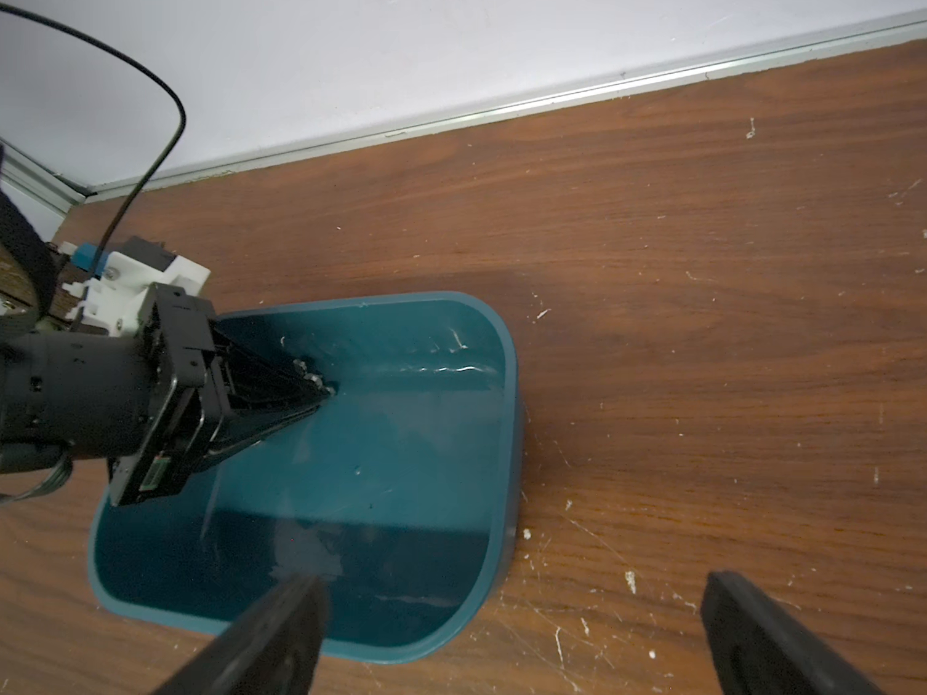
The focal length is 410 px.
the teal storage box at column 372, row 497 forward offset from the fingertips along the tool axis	14 centimeters
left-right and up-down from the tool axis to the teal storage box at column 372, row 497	8 centimeters left, 10 centimeters down
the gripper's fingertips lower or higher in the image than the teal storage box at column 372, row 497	lower
